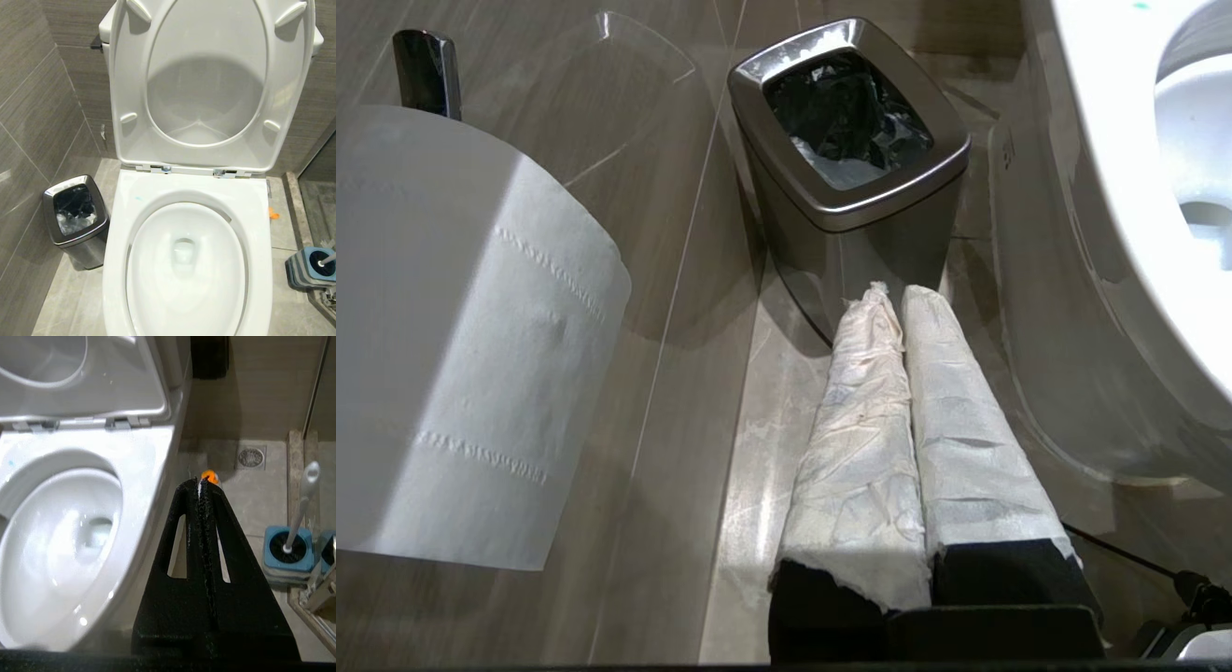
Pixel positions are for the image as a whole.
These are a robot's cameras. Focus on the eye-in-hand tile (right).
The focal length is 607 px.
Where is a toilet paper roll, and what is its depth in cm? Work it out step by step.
Position in the image: (410, 336)
Edge pixels: (405, 556), (454, 120)
Size in pixels = sqrt((454 - 405)^2 + (556 - 120)^2) = 439 px
Real size: about 10.0 cm
Distance from the camera = focal length * real size / size in pixels = 607 * 10.0 / 439 = 13.8 cm
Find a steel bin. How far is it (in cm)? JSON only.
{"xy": [849, 140], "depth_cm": 66.1}
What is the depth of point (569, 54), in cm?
31.2
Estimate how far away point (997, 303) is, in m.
0.780
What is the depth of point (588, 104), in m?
0.335
